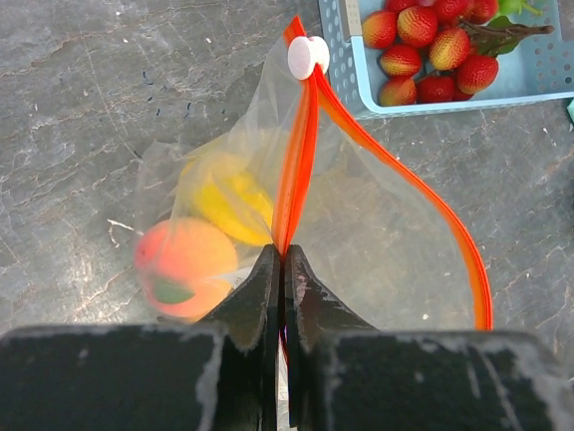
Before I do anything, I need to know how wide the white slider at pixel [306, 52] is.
A gripper closing on the white slider at pixel [306, 52] needs an opening of about 17 mm.
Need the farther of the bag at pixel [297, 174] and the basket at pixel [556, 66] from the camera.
Of the bag at pixel [297, 174] and the basket at pixel [556, 66], the one sitting further away is the basket.
